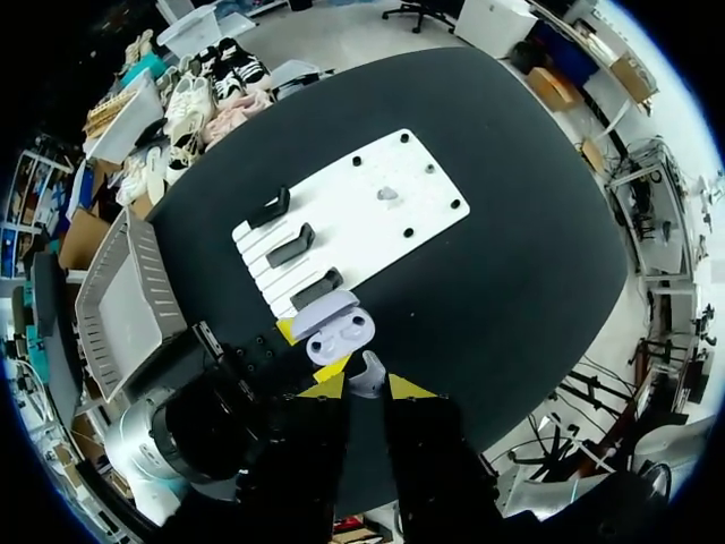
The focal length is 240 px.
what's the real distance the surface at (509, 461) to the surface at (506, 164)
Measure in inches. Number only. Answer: 66.5
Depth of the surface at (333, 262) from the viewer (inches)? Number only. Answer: 11.6
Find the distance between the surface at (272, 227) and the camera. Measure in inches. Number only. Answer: 11.6
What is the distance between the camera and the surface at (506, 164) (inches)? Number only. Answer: 12.2
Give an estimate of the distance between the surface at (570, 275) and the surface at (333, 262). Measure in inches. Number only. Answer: 15.8
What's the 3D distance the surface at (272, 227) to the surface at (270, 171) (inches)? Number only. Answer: 3.6
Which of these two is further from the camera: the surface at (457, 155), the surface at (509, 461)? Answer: surface at (509, 461)
